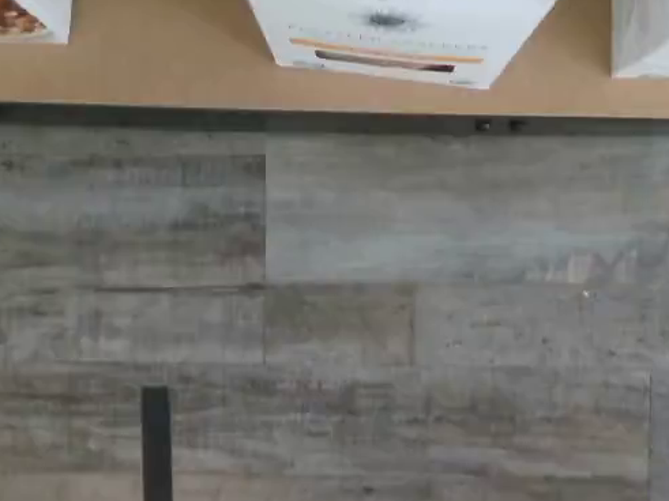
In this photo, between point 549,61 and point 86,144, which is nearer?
point 549,61

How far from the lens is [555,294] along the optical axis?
526mm

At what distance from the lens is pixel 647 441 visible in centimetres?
52.1

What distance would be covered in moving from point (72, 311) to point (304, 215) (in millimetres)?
163

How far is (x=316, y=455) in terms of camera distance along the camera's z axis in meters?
0.530

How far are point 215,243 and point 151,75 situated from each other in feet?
0.390

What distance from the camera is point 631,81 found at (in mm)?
455

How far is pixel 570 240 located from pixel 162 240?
26.3 cm

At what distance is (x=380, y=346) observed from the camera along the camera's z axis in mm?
529

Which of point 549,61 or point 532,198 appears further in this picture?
point 532,198

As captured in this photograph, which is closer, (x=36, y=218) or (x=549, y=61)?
(x=549, y=61)

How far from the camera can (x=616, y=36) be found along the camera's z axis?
448mm

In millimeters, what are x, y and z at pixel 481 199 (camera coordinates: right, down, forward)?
(95, -33, 530)

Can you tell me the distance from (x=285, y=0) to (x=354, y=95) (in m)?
0.128

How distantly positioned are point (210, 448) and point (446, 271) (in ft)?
0.630

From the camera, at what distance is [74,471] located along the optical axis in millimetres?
535

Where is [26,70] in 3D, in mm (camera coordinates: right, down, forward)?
(-171, -100, 466)

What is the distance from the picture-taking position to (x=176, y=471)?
53.3 centimetres

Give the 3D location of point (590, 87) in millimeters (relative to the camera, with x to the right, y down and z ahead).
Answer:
(141, -89, 458)

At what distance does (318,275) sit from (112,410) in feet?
0.527

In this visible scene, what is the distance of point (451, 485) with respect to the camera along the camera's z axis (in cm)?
52.6
